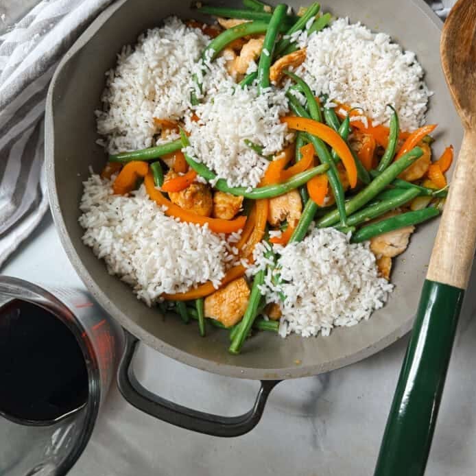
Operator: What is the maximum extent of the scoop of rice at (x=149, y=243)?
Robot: Best guess, 10.4 cm.
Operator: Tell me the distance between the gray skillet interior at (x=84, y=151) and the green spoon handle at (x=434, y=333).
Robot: About 25.6 cm, straight-line.
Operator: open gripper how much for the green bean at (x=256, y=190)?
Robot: Something like 0.8 cm.
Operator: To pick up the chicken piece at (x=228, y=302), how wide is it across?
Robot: Somewhere near 2.5 cm.
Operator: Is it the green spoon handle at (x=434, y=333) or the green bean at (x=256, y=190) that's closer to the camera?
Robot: The green spoon handle is nearer.
